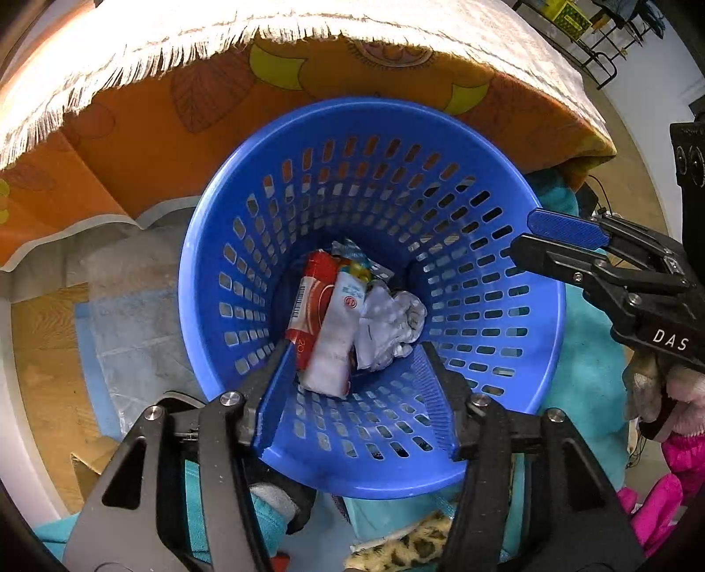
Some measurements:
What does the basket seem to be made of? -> Plastic
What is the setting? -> It looks like a cluttered indoor room with cloths and other items around a basket.
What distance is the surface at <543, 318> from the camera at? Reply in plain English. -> From the viewpoint of this photo, the surface at <543, 318> is 170 millimeters away.
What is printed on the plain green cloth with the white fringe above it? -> The cloth is orange and patterned, with leaf shapes.
